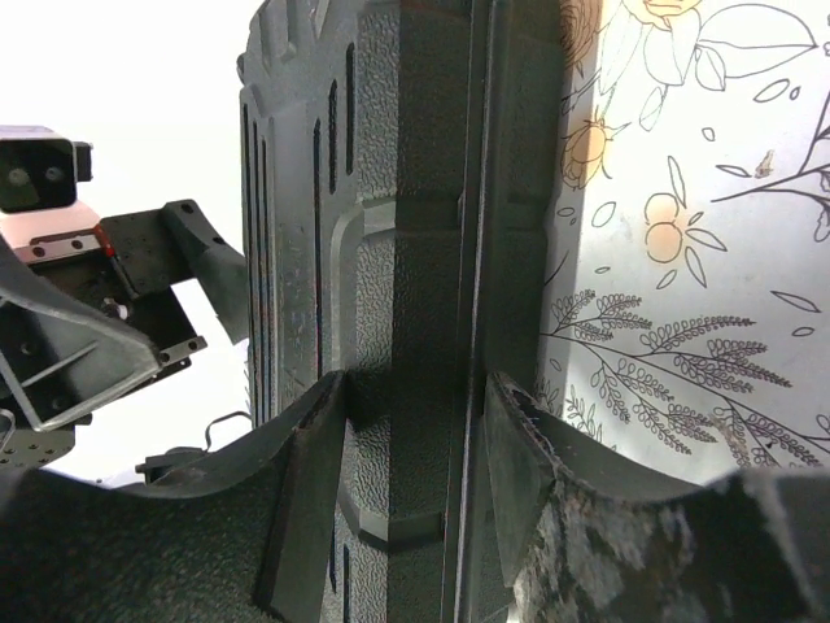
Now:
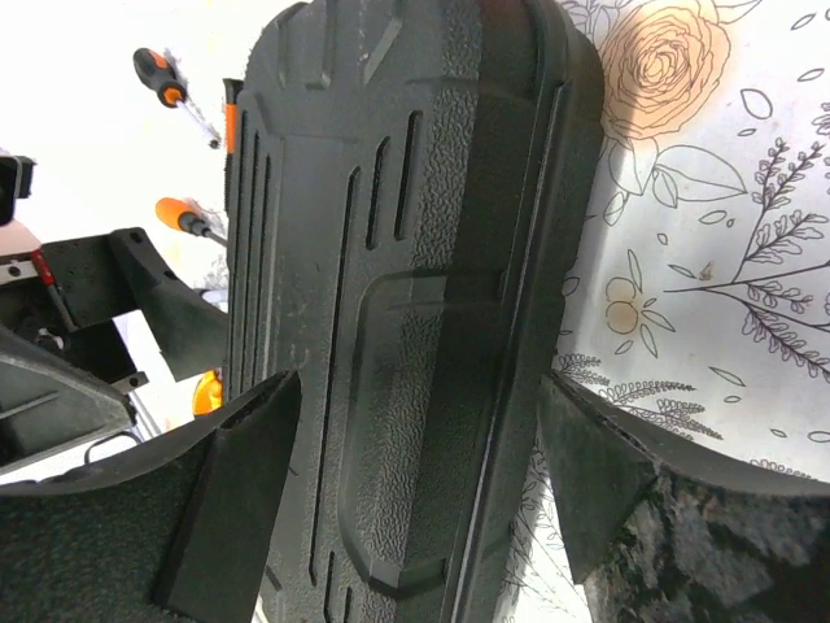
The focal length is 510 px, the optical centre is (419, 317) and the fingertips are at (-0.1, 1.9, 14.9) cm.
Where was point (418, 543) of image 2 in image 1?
[402, 491]
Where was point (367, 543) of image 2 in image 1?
[353, 492]
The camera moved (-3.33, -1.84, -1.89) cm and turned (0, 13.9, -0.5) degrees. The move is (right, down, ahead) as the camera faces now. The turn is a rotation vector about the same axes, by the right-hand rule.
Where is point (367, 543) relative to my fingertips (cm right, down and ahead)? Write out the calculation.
In image 1: (353, 492)
Lens distortion: small
Corrected for the turn = (353, 492) rotated by (0, -13.9, 0.5) degrees = (219, 502)
Disparity in x = 219 - 367 = -148 px
Pixels from centre = 219 - 419 = -200 px
Depth = (focal length * move right - pixels from centre * move ahead) / disparity = (510 * (-3.33) - (-200) * (-1.89)) / (-148) = (-1698.3 - 378) / (-148) = -2076.3 / (-148) = 14.0 cm
Right of the camera = (x - centre x) * depth / focal length = (367 - 419) * 14.0 / 510 = -1.4 cm
Down from the camera = (y - centre y) * depth / focal length = (543 - 317) * 14.0 / 510 = 6.2 cm
Offset = (right, down, depth) - fingertips = (-1.4, 6.2, 14.0) - (-0.1, 1.9, 14.9) = (-1.3, 4.3, -0.9) cm
Between the fingers? no
